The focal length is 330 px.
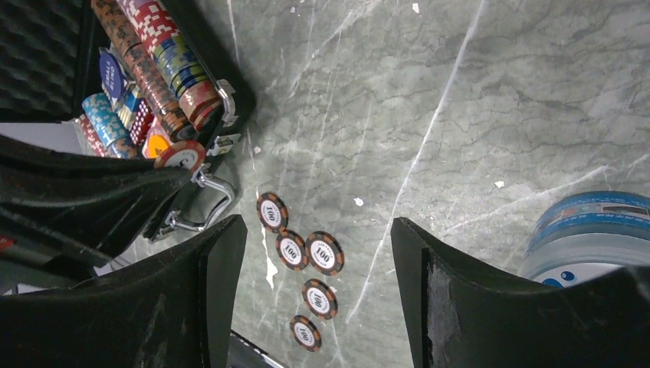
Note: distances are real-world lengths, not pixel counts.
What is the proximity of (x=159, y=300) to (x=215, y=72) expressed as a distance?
0.221 meters

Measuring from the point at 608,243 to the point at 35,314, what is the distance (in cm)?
15.1

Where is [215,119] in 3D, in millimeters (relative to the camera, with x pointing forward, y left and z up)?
(265, 92, 50)

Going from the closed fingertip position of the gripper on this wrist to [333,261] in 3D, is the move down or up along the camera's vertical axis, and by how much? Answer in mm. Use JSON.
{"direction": "down", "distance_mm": 47}

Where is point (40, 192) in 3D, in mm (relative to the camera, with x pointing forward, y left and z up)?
(159, 141, -5)

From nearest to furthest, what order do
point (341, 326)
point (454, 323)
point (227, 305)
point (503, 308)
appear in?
point (503, 308) < point (454, 323) < point (227, 305) < point (341, 326)

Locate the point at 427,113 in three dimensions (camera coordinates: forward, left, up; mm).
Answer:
(197, -57, 41)

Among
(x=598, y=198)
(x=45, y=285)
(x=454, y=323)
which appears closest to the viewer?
(x=454, y=323)

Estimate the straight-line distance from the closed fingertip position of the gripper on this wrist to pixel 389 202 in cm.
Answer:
9.5

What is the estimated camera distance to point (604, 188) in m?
0.155

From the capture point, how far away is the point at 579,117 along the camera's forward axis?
0.153 metres

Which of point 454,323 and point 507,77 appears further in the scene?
point 507,77

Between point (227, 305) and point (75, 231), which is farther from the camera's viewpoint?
point (75, 231)

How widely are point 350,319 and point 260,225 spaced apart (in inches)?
4.92

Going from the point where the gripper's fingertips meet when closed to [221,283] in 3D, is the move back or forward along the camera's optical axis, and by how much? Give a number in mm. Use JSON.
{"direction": "back", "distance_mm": 33}

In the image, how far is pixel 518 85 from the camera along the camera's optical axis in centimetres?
16.5

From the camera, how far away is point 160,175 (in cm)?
23.0

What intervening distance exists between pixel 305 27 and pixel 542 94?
0.155m

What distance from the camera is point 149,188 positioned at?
228mm

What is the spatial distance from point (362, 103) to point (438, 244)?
139mm

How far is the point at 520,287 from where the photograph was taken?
0.214 feet

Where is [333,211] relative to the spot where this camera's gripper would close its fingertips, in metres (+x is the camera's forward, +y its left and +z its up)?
(0.118, -0.007, -0.005)

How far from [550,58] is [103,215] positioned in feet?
0.874

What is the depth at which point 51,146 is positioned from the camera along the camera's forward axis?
23.54 inches

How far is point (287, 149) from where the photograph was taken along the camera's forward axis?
279mm

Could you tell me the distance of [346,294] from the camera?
286 mm
